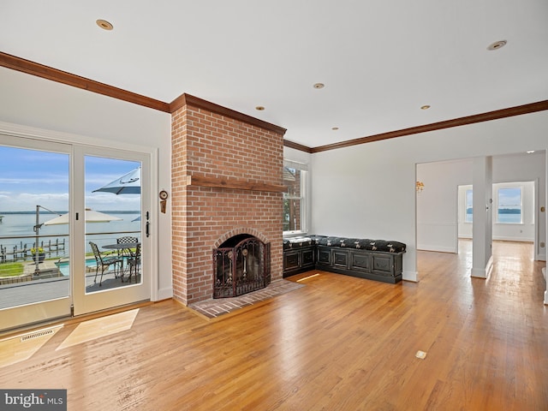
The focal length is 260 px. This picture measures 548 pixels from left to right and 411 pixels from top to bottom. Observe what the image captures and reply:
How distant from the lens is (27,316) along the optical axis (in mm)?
2742

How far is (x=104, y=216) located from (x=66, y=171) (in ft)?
2.05

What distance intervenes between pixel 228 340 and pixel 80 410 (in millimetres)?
1193

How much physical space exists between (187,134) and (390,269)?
3895 mm

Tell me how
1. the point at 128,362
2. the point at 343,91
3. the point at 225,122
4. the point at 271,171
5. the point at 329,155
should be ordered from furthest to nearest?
1. the point at 329,155
2. the point at 271,171
3. the point at 225,122
4. the point at 343,91
5. the point at 128,362

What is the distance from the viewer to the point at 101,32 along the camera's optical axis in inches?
87.1

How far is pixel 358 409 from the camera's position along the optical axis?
5.57ft

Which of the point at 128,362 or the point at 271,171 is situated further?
the point at 271,171

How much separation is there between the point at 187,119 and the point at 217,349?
2.72 meters

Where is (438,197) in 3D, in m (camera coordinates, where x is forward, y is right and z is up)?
(8.20, 5.13, 0.25)

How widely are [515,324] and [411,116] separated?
3.05 meters

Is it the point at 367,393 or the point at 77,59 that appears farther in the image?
the point at 77,59

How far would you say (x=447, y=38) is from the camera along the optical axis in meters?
2.27

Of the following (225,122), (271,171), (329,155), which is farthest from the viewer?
(329,155)

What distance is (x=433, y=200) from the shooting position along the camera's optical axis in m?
8.29

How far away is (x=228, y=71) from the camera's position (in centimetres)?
283

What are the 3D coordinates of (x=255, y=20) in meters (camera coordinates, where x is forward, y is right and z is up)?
(2.05, -0.14, 1.45)

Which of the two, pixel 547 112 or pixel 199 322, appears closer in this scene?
pixel 199 322

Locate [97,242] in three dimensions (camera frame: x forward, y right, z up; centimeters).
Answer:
(319, -214, -45)

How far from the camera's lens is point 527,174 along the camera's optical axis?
274 inches

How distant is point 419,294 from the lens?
3992 mm

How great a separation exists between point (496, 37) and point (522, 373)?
2.75 meters

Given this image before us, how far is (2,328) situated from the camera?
261 centimetres
